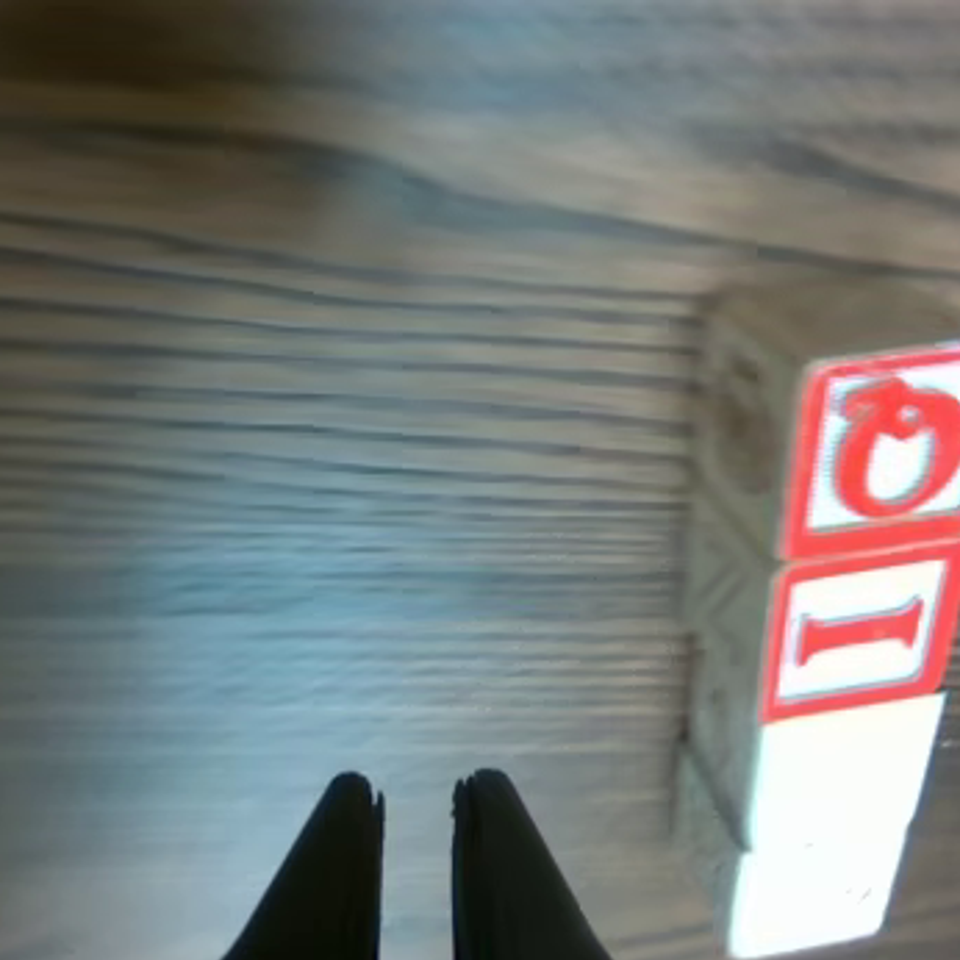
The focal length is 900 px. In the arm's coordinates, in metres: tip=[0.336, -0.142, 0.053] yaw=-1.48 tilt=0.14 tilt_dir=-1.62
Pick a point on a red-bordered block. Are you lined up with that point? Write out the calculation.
Red-bordered block: at (905, 414)
Spot straight below the gripper: (353, 535)
Gap right in the image ≈ 0.070 m
Gap up in the image ≈ 0.031 m
Image right, in the arm's axes = (cos(yaw), sin(yaw)) = (cos(-1.48), sin(-1.48)) = (0.091, -0.996)
Image up, in the arm's axes = (-sin(yaw), cos(yaw)) = (0.996, 0.091)
Move = gap right × image right + gap up × image up = 0.070 × (0.091, -0.996) + 0.031 × (0.996, 0.091) = (0.037, -0.067) m
New position = tip + move = (0.336, -0.142) + (0.037, -0.067) = (0.373, -0.209) m
Length of the move = √(0.037² + (-0.067)²) = 0.077 m
Lined up (within 0.02 m)? 0.077 ≥ 0.02, so no
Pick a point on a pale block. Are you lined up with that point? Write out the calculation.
Pale block: at (855, 375)
Spot straight below the gripper: (353, 535)
Gap right in the image ≈ 0.062 m
Gap up in the image ≈ 0.037 m
Image right, in the arm's axes = (cos(yaw), sin(yaw)) = (cos(-1.48), sin(-1.48)) = (0.091, -0.996)
Image up, in the arm's axes = (-sin(yaw), cos(yaw)) = (0.996, 0.091)
Move = gap right × image right + gap up × image up = 0.062 × (0.091, -0.996) + 0.037 × (0.996, 0.091) = (0.042, -0.058) m
New position = tip + move = (0.336, -0.142) + (0.042, -0.058) = (0.378, -0.200) m
Length of the move = √(0.042² + (-0.058)²) = 0.072 m
Lined up (within 0.02 m)? 0.072 ≥ 0.02, so no
